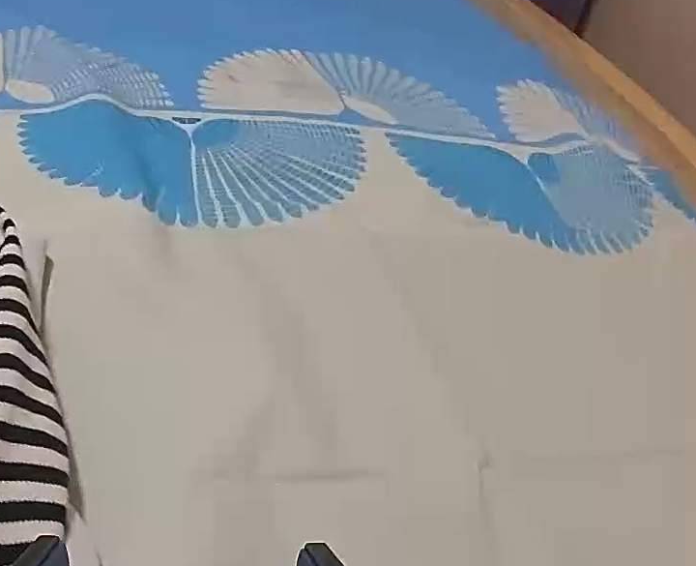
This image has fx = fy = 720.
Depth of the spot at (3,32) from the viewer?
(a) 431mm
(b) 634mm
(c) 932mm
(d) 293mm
b
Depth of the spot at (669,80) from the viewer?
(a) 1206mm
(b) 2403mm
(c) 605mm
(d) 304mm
a
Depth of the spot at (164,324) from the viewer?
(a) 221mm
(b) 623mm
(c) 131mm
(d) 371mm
d
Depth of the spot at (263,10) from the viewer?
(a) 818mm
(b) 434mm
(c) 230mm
a
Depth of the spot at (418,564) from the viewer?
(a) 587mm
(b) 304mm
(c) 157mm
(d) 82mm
b
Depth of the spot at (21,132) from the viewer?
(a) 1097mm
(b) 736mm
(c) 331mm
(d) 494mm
d
